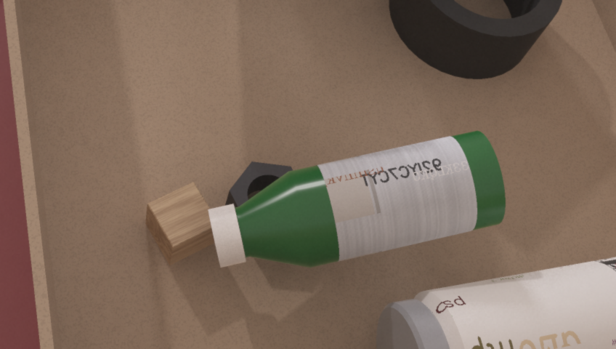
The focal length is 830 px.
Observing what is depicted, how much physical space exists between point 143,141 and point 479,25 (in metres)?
0.213

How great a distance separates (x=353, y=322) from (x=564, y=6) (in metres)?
0.290

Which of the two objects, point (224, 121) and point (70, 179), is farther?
point (224, 121)

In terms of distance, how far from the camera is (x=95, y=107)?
18.96 inches

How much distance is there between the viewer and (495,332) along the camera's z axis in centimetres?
39.2

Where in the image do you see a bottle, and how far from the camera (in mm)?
(366, 204), 404 mm

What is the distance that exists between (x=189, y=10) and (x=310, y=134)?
112 mm

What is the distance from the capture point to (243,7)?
53.5 cm

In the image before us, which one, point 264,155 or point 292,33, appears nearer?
point 264,155

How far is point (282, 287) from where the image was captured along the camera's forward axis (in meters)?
0.456

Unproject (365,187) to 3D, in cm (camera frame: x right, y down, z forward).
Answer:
(2.8, 0.6, 40.6)

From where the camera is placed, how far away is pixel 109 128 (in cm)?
47.7

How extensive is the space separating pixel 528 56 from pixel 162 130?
0.254 meters

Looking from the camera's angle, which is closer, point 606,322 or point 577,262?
point 606,322

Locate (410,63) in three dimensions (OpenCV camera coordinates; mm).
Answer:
(67, -72, 543)

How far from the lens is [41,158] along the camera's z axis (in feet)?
1.512

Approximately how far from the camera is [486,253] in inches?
19.36

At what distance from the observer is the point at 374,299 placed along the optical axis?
46.4 centimetres
